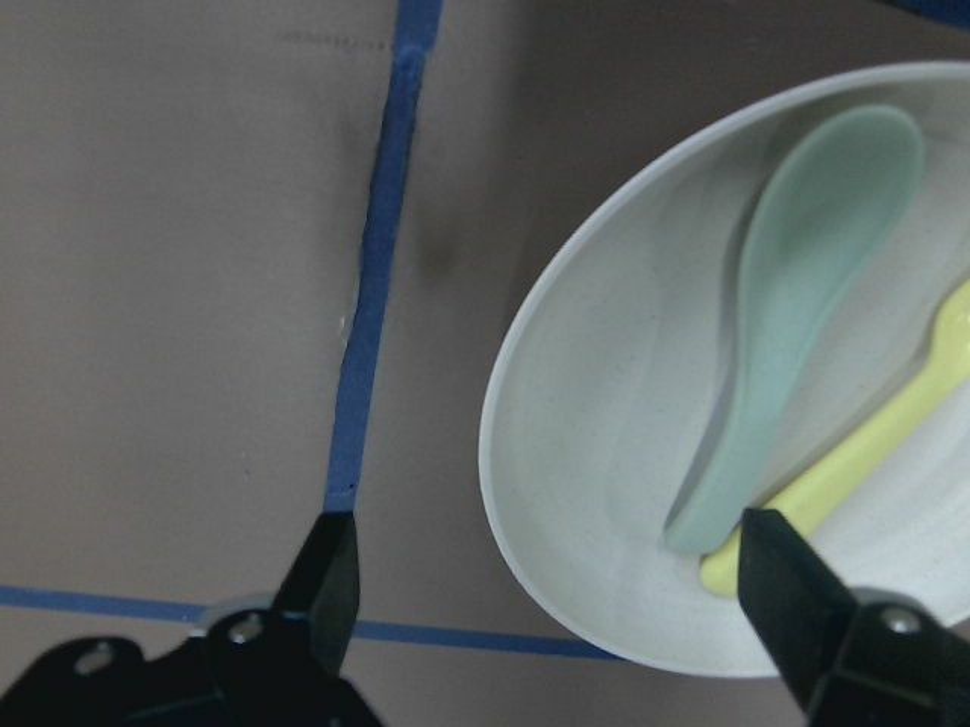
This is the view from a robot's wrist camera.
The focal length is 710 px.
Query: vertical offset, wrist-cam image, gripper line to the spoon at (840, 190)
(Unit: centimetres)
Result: up 7.6 centimeters
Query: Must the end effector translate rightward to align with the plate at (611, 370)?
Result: yes
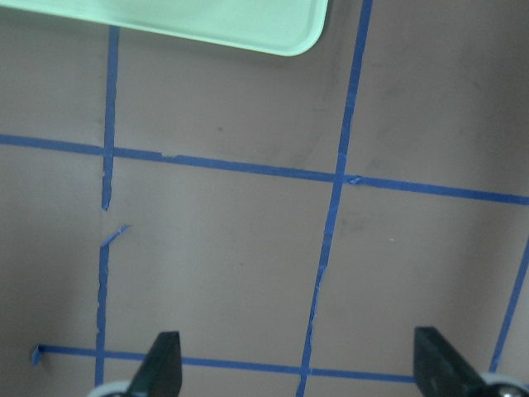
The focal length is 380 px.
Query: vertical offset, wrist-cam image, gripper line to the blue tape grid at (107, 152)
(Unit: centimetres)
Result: up 8.1 centimeters
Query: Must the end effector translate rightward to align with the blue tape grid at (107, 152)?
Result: no
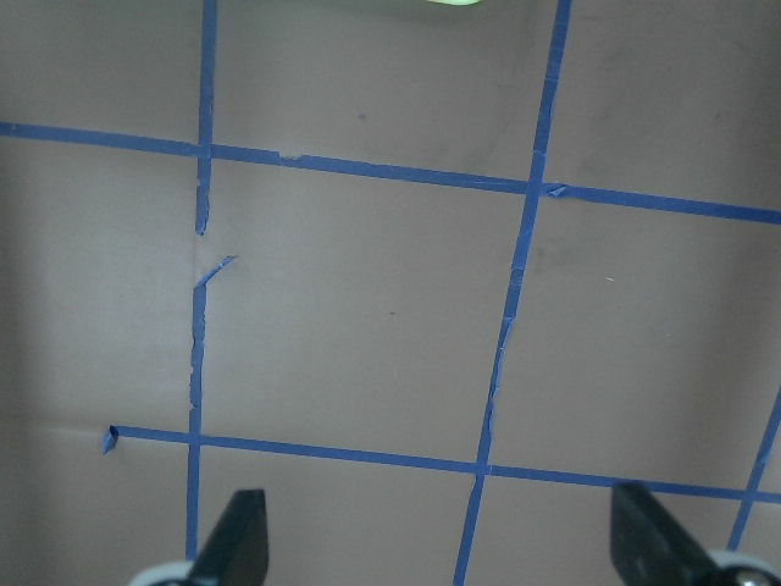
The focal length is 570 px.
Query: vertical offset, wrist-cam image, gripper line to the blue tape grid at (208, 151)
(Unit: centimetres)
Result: up 13.5 centimeters
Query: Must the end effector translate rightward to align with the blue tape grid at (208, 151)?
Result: no
